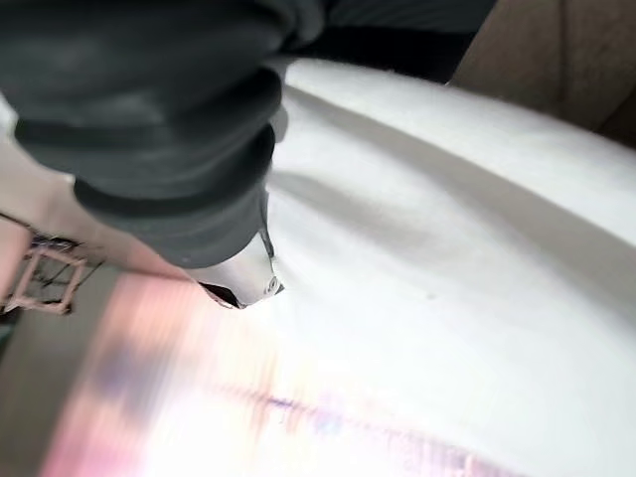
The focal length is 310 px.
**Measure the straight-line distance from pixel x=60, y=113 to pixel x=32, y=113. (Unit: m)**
0.013 meters or so.

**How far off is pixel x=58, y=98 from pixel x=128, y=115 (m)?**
Best guess: 0.023 meters.

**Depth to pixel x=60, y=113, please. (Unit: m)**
About 0.105 meters.

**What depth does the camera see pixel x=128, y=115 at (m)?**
0.102 meters, roughly.

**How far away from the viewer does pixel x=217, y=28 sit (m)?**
It's 0.103 meters away.

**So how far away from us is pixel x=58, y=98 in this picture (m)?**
Looks like 0.100 meters.

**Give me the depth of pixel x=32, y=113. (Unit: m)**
That's 0.108 meters.

